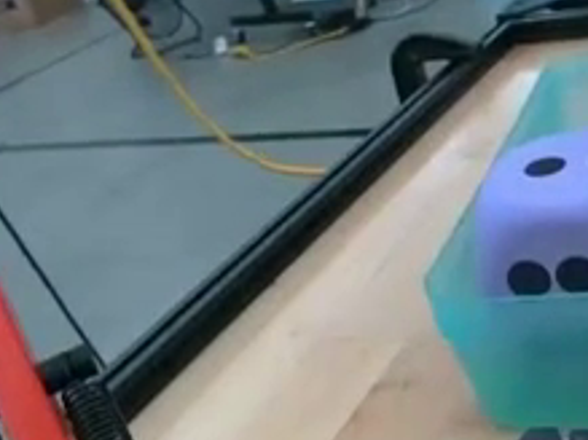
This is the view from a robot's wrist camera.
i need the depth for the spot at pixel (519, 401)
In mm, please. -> 312 mm
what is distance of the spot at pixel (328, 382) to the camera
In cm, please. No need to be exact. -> 40 cm
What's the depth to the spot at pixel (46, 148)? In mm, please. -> 4172 mm
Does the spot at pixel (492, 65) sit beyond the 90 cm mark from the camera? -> No
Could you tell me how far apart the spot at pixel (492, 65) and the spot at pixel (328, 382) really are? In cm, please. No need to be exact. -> 40 cm
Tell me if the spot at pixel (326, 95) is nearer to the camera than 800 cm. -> Yes
